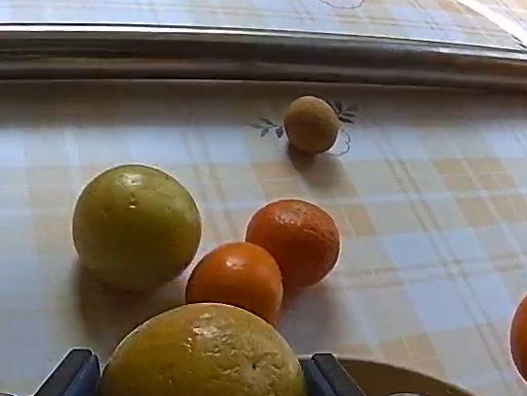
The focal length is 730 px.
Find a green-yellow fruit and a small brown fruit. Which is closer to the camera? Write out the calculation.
Green-yellow fruit: at (136, 227), depth ≈ 25.1 cm
Small brown fruit: at (310, 125), depth ≈ 34.4 cm
Comparison: 25.1 < 34.4
Closer to the camera: green-yellow fruit
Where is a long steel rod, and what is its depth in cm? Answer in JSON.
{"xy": [115, 55], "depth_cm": 34.5}
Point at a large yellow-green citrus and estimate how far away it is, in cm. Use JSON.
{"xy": [202, 394], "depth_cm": 12.0}
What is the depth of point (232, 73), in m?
0.368
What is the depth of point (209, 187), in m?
0.325
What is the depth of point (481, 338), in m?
0.296
